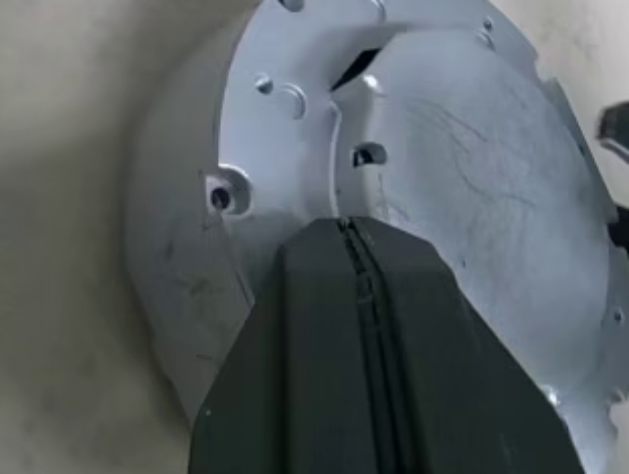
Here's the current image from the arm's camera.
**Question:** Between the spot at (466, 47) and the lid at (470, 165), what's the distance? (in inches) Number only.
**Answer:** 0.8

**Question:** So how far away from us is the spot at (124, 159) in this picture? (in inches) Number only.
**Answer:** 5.2

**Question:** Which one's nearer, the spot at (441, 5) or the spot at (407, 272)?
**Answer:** spot at (407, 272)

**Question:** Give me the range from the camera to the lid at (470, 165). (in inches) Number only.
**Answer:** 4.8

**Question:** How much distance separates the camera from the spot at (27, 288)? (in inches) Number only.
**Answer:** 4.6

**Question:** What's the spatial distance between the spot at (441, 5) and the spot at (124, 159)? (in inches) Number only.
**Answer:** 2.4

